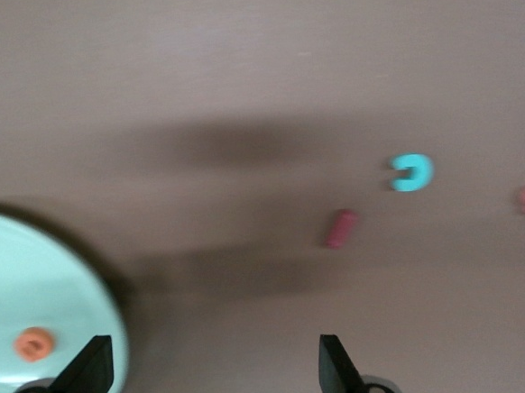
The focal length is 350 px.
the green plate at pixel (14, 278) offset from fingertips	Left 5.7 in / up 0.3 in / forward 3.0 in.
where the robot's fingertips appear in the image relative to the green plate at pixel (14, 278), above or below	Below.
